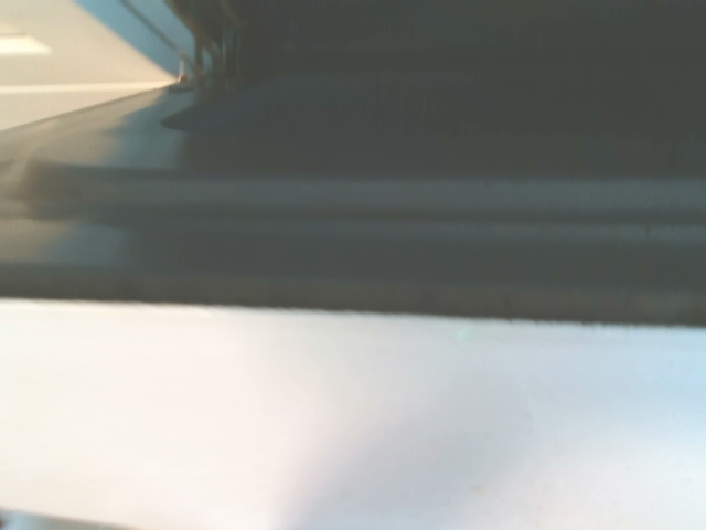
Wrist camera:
Q1. Roughly how much farther back than point [83, 19] is point [109, 72] (meters)? Roughly is fine.
A1. 0.08 m.

Q2. Camera distance of point [130, 38] (meters)? Roughly is fine.
A2. 0.40 m.

Q3. At what distance from the camera does point [150, 54] appear (meters)? Roughly is fine.
A3. 0.42 m.

Q4. How far do you reckon point [109, 72] is from point [83, 19] (meters)? Roughly is fine.
A4. 0.08 m.

